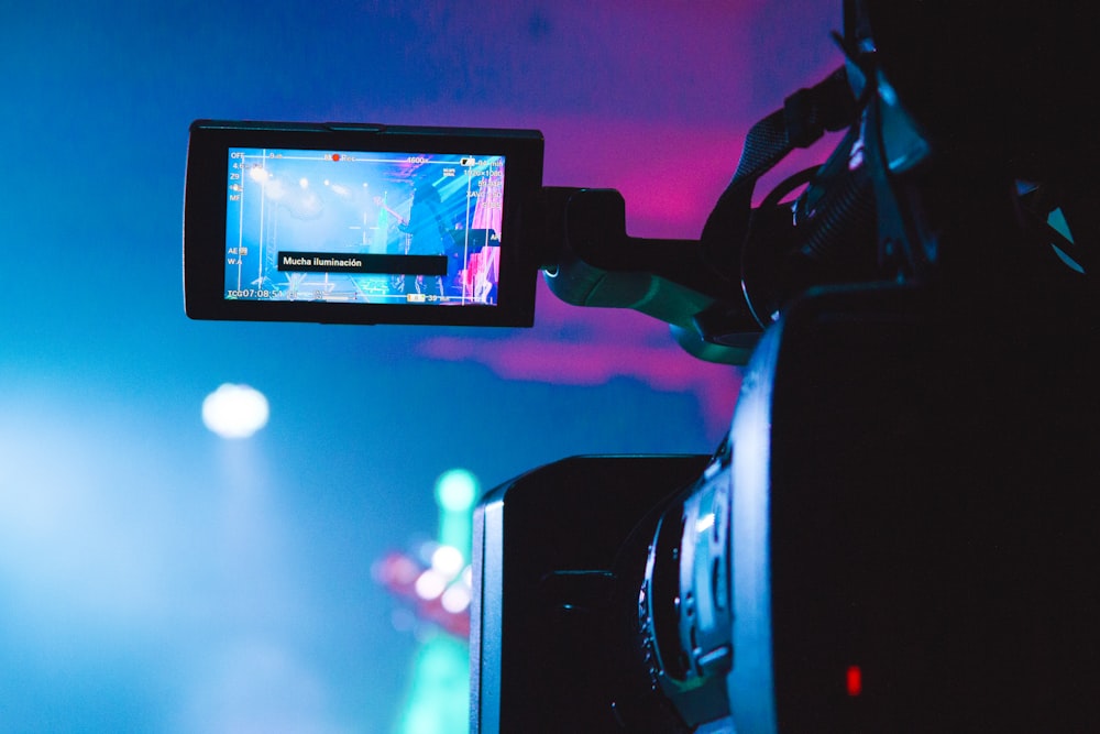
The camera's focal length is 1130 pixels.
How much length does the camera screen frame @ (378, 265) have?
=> 9.9 centimetres
